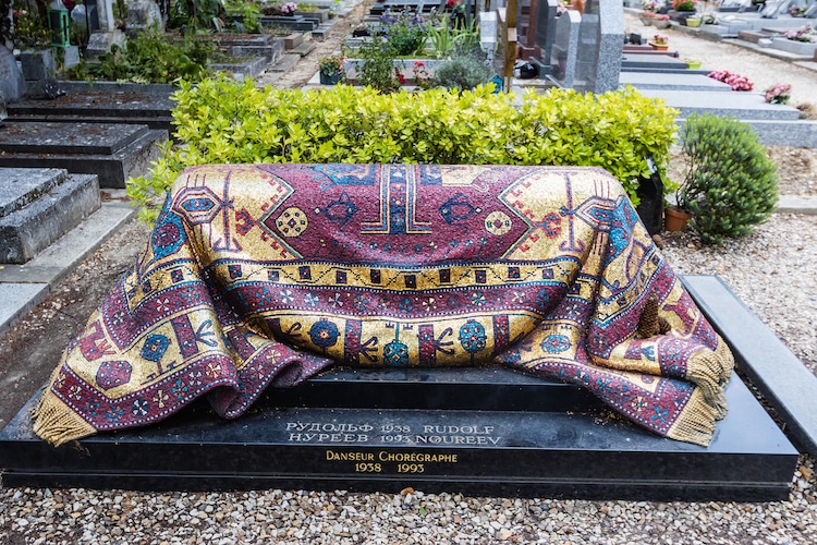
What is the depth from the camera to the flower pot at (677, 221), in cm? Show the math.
Opposite edges: (664, 217), (690, 217)
Real size across the line of sight ≈ 25.2 cm
Size in pixels = 690 - 664 = 26 px
Focal length ≈ 710 px
Depth = focal length * real size / size in pixels = 710 * 25.2 / 26 = 688.2 cm
